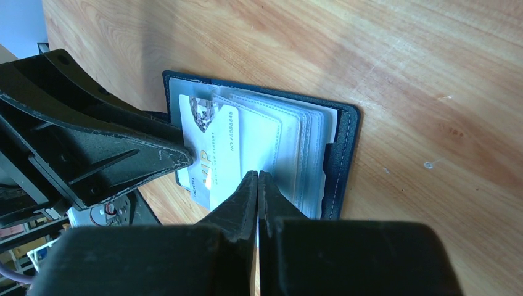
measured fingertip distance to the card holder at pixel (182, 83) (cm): 9.2
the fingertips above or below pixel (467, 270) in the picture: above
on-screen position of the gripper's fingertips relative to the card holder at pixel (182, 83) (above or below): below
